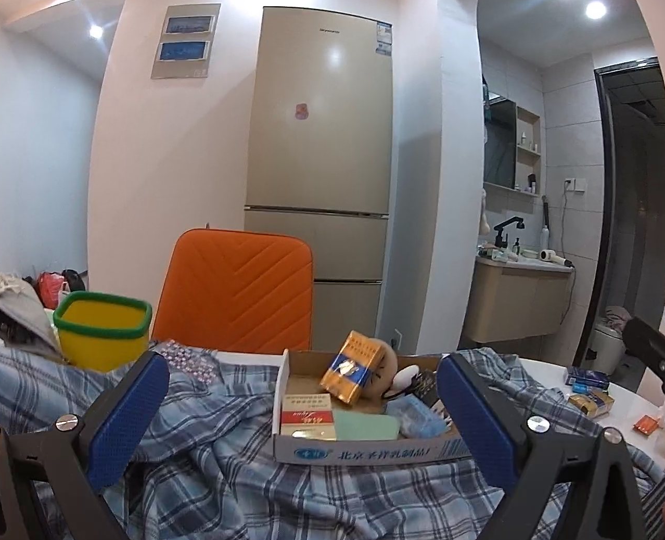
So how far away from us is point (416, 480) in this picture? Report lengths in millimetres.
251 mm
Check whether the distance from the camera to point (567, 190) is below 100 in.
yep
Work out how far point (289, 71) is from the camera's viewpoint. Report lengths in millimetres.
971 mm
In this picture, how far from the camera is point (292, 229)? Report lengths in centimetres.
108.9 cm
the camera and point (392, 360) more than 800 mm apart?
nope
